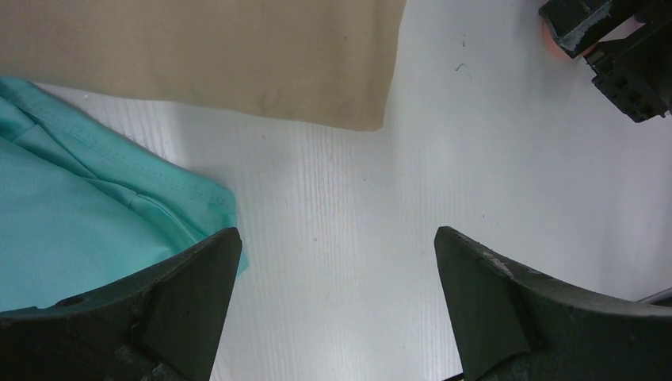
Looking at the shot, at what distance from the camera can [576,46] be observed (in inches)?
9.27

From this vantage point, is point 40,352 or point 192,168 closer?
point 40,352

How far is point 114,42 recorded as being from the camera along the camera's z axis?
0.178 m

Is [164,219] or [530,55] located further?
[530,55]

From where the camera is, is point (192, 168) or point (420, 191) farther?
point (420, 191)

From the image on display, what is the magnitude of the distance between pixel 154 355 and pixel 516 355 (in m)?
0.086

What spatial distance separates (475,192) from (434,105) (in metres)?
0.091

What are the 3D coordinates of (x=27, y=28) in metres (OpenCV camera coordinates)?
(-0.150, -0.078, 0.162)

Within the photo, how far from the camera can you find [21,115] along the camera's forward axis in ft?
0.582

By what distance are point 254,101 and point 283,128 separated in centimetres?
2.9

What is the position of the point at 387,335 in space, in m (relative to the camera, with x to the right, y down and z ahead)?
(0.042, 0.130, 0.310)

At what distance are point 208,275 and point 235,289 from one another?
0.149 m

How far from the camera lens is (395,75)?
0.841 feet

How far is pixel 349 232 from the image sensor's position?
27.2cm

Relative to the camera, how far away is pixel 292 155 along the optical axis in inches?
9.55

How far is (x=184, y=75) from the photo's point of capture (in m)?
0.196

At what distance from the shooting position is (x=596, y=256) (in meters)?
0.395
